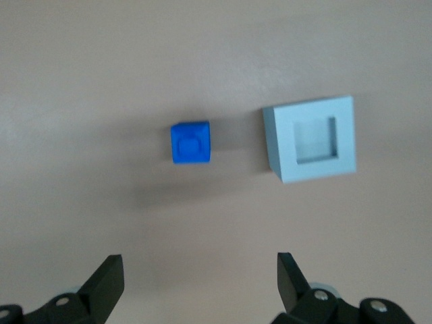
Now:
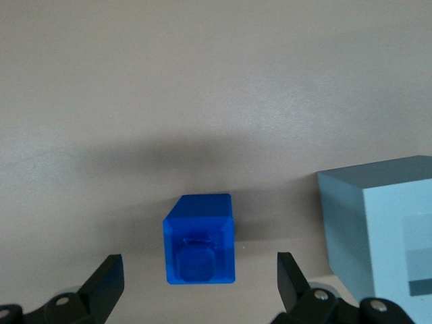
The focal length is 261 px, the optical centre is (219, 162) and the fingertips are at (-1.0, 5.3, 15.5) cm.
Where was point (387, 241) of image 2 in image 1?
[285, 136]
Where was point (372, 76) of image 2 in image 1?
[296, 46]
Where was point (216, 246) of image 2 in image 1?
[199, 139]
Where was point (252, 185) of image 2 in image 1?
[222, 116]
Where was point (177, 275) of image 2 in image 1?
[179, 156]
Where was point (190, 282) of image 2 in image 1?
[186, 158]
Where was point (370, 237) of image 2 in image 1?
[277, 134]
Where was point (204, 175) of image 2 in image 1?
[193, 109]
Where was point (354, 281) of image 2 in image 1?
[275, 164]
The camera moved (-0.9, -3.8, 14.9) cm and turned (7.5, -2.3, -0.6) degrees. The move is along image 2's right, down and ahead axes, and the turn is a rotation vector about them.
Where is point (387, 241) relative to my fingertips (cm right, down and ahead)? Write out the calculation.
In image 1: (285, 136)
Lens distortion: small
Corrected for the turn = (285, 136) rotated by (-7.5, 2.3, 0.6) degrees = (296, 171)
Shift in x = 296 − 387 = -91 px
Pixels from centre = 296 − 219 = 77 px
Depth = (focal length × move right − pixels from centre × move ahead) / shift = (261 × (-0.9) − 77 × 14.9) / (-91) = (-234.9 − 1147.3) / (-91) = -1382.2 / (-91) = 15.2 cm
Right of the camera ≈ 9.9 cm
Down from the camera ≈ 4.7 cm
Offset = (right, down, depth) − fingertips = (9.9, 4.7, 15.2) − (-1.0, 5.3, 15.5) = (10.9, -0.6, -0.3) cm
Between the fingers? no
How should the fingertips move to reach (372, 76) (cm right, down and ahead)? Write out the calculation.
In image 1: (296, 46)
Lens distortion: small
Corrected for the turn = (296, 46) rotated by (-7.5, 2.3, 0.6) degrees = (305, 85)
Shift in x = 305 − 372 = -67 px
Pixels from centre = 305 − 219 = 86 px
Depth = (focal length × move right − pixels from centre × move ahead) / shift = (261 × (-0.9) − 86 × 14.9) / (-67) = (-234.9 − 1281.4) / (-67) = -1516.3 / (-67) = 22.6 cm
Right of the camera ≈ 13.4 cm
Down from the camera ≈ -7.6 cm
Offset = (right, down, depth) − fingertips = (13.4, -7.6, 22.6) − (-1.0, 5.3, 15.5) = (14.4, -12.9, 7.1) cm
Between the fingers? no
